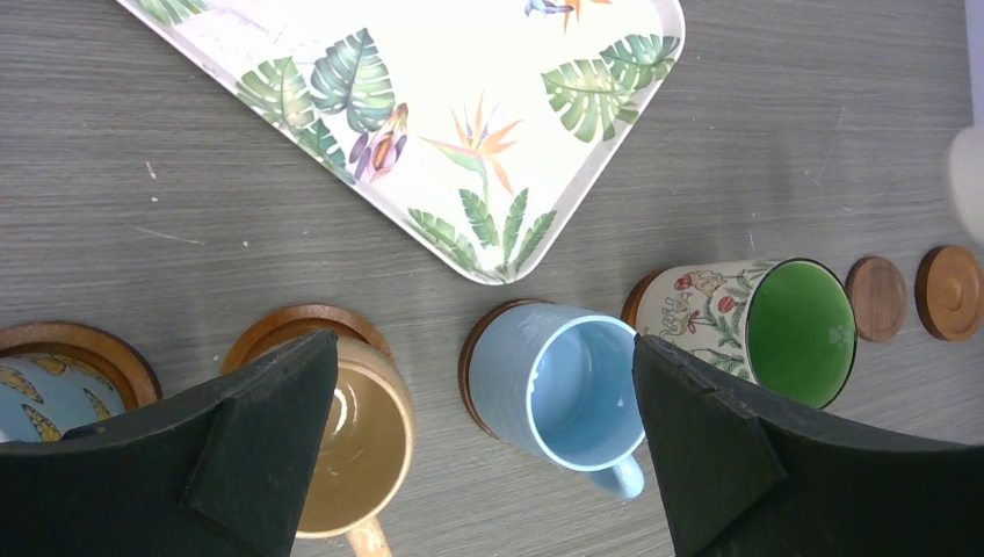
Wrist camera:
From the jaws, how far left or right is the light blue ribbed mug at <588, 432>?
[a] left by 7 cm [b] right by 7 cm
b
Is the round orange-brown wooden coaster at <73, 341> left or right of the gripper, and by how much?
[a] left by 23 cm [b] right by 23 cm
a
Approach-axis distance from fingertips to the light blue ribbed mug at <588, 432>, please.
[a] 3 cm [b] 6 cm
b
From the tips of the fingers, how far is it to the tan ceramic mug at <367, 441>?
[a] 16 cm [b] 32 cm [c] 63 cm
a
Project the fingertip-to-round orange-brown wooden coaster at <73, 341> vector onto the approach axis: how long is it?
[a] 4 cm [b] 7 cm [c] 11 cm [d] 3 cm
b
